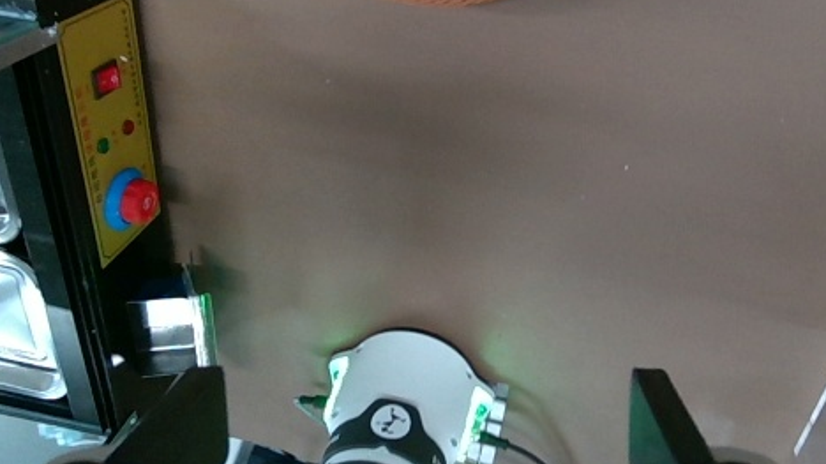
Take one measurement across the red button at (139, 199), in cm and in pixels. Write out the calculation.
Actual size: about 4.2 cm
Edge pixels: (136, 224), (142, 179)
Size in pixels = sqrt((142 - 136)^2 + (224 - 179)^2) = 45 px
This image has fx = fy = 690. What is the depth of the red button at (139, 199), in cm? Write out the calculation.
Depth = focal length * actual size / size in pixels = 690 * 4.2 / 45 = 64.4 cm
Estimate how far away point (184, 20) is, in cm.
60.1
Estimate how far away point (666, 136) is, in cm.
58.3
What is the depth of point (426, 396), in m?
0.676
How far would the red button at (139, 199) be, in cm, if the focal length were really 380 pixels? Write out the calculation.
Depth = focal length * actual size / size in pixels = 380 * 4.2 / 45 = 35.5 cm
